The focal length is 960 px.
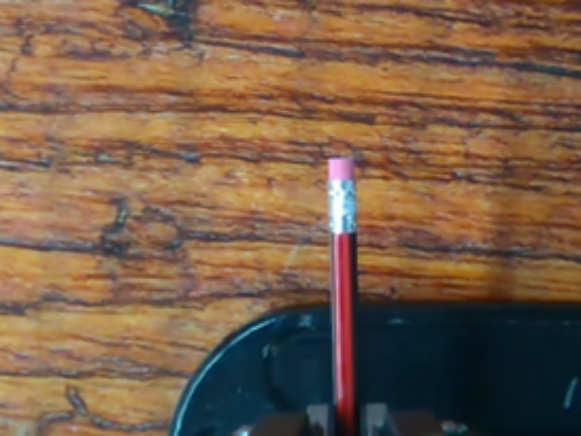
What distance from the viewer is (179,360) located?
324 millimetres

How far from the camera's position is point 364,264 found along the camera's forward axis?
12.52 inches

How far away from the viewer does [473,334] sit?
0.304m

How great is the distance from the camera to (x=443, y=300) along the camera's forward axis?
0.316 metres

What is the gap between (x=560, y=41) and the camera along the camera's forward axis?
31.0 centimetres

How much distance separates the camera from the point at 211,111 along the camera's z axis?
0.319 metres

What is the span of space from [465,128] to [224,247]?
0.089m

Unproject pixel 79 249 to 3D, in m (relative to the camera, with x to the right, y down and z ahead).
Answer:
(-0.069, 0.010, 0.324)

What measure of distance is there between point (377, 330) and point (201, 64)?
0.343 feet

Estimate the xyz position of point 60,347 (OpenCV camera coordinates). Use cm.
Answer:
(-7.5, 4.2, 32.6)

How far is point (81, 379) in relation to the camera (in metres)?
0.326

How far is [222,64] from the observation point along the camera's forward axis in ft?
1.044

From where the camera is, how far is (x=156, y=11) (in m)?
0.319

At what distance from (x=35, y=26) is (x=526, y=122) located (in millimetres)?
165

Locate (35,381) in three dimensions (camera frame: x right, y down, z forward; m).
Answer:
(-0.083, 0.053, 0.327)

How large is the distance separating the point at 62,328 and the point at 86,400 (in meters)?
0.025

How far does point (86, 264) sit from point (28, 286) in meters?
0.020

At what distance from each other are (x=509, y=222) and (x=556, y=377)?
5.2 centimetres
